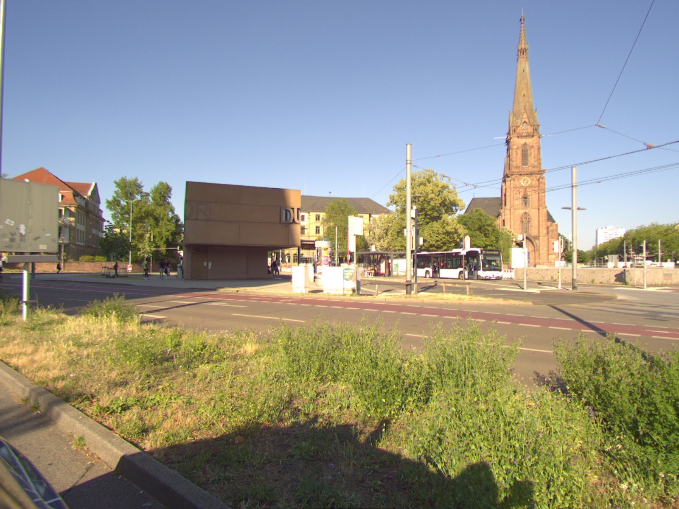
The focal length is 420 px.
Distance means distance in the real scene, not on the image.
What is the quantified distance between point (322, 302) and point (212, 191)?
20582 mm

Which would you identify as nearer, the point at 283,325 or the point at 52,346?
the point at 52,346

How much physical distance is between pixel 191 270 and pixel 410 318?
28.5m

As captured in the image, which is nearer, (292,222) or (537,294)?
(537,294)

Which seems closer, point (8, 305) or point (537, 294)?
point (8, 305)

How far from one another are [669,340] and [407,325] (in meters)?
5.41

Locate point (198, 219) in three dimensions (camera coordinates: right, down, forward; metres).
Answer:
(-10.89, -2.60, 33.20)

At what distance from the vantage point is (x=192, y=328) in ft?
33.8

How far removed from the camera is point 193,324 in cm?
1109

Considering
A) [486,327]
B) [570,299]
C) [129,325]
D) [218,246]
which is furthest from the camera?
[218,246]

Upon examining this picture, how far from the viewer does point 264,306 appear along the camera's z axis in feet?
49.5

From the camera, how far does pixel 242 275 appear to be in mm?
37703

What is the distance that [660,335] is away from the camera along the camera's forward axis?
29.4 ft

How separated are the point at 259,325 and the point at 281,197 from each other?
85.0 feet

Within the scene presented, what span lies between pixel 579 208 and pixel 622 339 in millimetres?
18660

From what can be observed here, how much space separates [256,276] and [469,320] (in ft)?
94.8

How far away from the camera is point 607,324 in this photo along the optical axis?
423 inches

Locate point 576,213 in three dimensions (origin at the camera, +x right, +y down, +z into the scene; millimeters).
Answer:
(14031, -2337, 24597)

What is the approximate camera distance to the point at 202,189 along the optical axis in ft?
109

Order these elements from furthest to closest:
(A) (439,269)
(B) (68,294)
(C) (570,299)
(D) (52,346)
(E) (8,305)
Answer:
(A) (439,269)
(B) (68,294)
(C) (570,299)
(E) (8,305)
(D) (52,346)

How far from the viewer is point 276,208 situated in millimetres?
35325

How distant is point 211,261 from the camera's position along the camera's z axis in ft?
121

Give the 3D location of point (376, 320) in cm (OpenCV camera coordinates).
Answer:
(99, 174, 1138)
